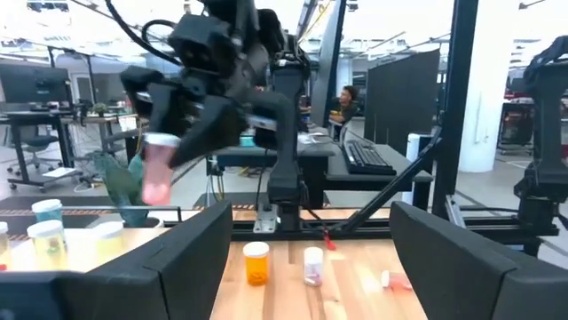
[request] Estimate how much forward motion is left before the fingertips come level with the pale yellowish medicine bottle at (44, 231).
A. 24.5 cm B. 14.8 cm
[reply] B
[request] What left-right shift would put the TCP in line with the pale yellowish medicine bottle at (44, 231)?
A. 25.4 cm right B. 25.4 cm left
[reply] B
